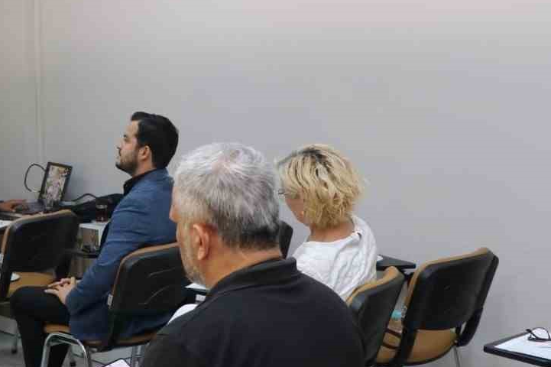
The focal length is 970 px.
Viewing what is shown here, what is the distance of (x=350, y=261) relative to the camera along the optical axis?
3.29 meters

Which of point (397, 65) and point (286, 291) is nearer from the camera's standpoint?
point (286, 291)

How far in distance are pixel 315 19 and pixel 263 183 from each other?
2.90 meters

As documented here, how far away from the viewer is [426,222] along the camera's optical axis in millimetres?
4396

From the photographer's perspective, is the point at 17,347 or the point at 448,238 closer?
the point at 448,238

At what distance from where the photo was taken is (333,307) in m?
1.85

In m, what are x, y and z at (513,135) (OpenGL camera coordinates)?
(0.95, 0.20, -4.11)

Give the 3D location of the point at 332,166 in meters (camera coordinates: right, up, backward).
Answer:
(0.18, 0.06, -3.26)

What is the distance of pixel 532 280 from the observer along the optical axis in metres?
4.10

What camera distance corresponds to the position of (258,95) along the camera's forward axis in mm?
4933

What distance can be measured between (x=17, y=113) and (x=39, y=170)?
42cm

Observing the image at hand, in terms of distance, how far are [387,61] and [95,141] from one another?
2.09 meters

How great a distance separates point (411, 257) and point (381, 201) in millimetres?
283

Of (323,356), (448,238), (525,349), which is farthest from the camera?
(448,238)

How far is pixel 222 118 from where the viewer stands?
5.11m

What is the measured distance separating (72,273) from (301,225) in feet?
4.70

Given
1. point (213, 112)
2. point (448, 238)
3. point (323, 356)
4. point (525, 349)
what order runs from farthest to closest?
point (213, 112) > point (448, 238) > point (525, 349) > point (323, 356)

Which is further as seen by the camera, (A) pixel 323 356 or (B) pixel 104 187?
(B) pixel 104 187

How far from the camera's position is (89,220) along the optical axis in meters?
5.35

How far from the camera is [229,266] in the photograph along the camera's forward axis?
74.0 inches

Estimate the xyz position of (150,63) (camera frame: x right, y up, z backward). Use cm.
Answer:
(-71, 68, -545)

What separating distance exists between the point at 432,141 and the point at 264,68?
3.27ft

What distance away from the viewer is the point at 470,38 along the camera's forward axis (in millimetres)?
4194
